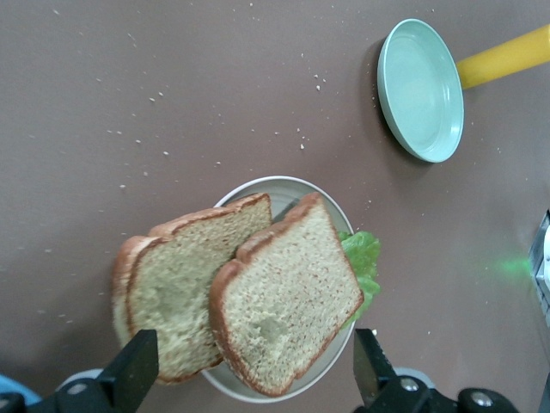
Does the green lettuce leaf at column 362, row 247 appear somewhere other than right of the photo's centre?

no

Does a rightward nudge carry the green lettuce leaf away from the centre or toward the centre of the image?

away from the centre

